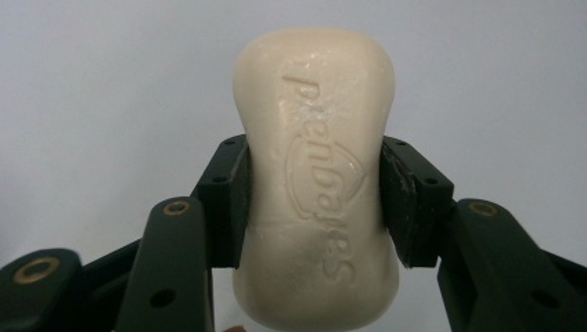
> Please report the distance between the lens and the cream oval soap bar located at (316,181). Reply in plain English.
The photo places the cream oval soap bar located at (316,181) at a depth of 7.4 centimeters.
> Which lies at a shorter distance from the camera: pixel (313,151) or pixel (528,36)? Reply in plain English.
Between pixel (313,151) and pixel (528,36), the one closer to the camera is pixel (313,151).
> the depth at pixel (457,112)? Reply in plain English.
Pixel (457,112) lies at roughly 18.5 centimeters from the camera.
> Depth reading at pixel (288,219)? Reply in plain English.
The distance from the camera to pixel (288,219) comes out to 7.4 centimeters.
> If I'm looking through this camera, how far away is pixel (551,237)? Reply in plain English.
The distance between the lens and pixel (551,237) is 17.3 centimeters.
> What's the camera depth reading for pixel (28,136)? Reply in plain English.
Pixel (28,136) has a depth from the camera of 17.2 centimeters.
